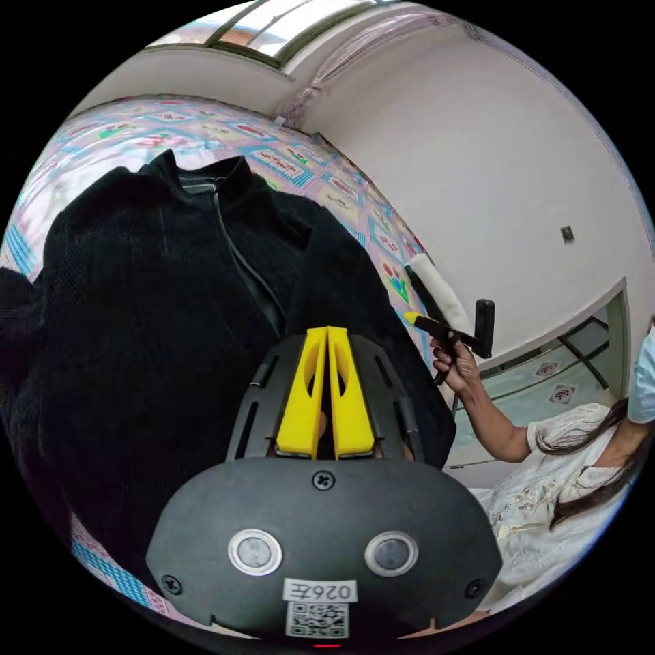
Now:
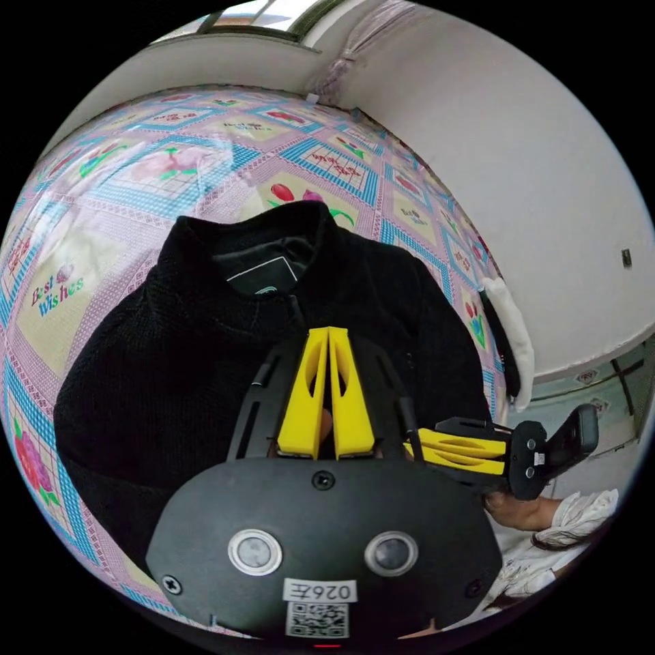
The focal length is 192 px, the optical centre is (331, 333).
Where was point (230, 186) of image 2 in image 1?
[197, 157]
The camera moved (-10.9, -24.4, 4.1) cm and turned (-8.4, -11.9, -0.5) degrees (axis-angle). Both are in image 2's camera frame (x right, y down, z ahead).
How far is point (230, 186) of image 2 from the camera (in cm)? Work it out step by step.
In image 1: (197, 157)
Lens distortion: too large to triangulate
Depth ~ 23.6 cm
